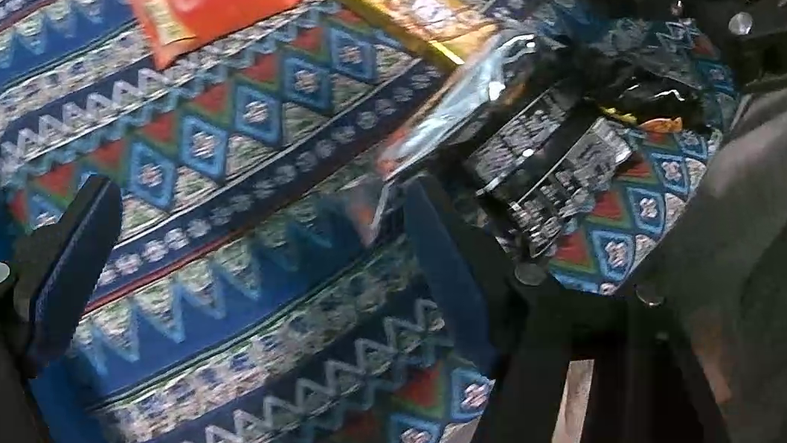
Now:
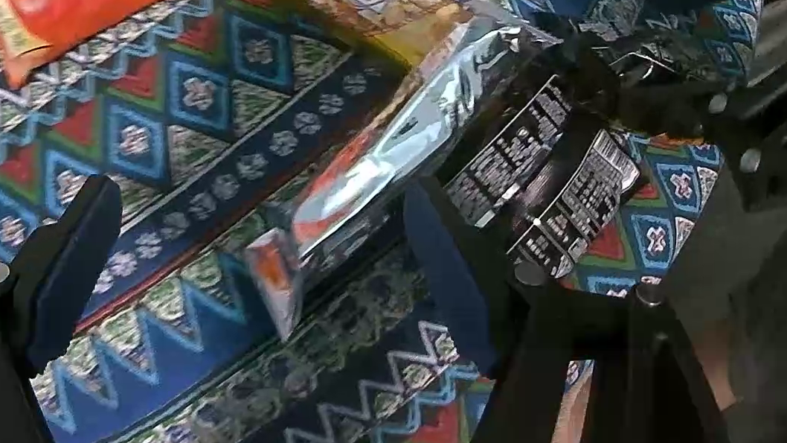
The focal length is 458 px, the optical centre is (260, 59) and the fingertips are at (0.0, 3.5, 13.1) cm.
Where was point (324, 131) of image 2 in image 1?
[398, 113]
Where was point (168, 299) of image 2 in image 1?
[274, 230]
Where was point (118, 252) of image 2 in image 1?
[238, 193]
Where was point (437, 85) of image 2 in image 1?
[474, 75]
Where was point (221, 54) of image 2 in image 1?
[323, 55]
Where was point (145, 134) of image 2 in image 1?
[265, 108]
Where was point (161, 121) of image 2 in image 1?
[278, 99]
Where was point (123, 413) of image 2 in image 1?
[227, 324]
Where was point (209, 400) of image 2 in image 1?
[299, 313]
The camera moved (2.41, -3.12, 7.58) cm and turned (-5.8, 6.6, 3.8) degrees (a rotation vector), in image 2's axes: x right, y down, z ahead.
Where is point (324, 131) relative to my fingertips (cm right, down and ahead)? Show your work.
Same point in image 1: (398, 113)
Lens distortion: small
Without the rotation = (398, 113) rotated by (5.8, -6.6, -3.8) degrees = (343, 58)
Shift in y = 58 - 131 = -73 px
Pixels from centre = 58 - 59 = -1 px
Depth = (focal length · move down - pixels from centre · move ahead) / shift = (458 · (-3.12) - (-1) · 7.58) / (-73) = (-1428.96 - (-7.58)) / (-73) = -1421.38 / (-73) = 19.5 cm
Right of the camera = (x - centre x) · depth / focal length = (324 - 260) · 19.5 / 458 = 2.7 cm
Down from the camera = (y - centre y) · depth / focal length = (131 - 59) · 19.5 / 458 = 3.1 cm
Offset = (right, down, depth) - fingertips = (2.7, 3.1, 19.5) - (0.0, 3.5, 13.1) = (2.7, -0.4, 6.4) cm
If I closed now, would that point be between the fingertips? no
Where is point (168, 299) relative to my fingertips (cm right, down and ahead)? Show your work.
Same point in image 1: (274, 230)
Lens distortion: too large to triangulate
Estimated depth ≈ 16.9 cm
Right of the camera ≈ -3.8 cm
Down from the camera ≈ 10.0 cm
Offset = (right, down, depth) - fingertips = (-3.8, 10.0, 16.9) - (0.0, 3.5, 13.1) = (-3.8, 6.5, 3.8) cm
If I closed now, would that point be between the fingertips? no
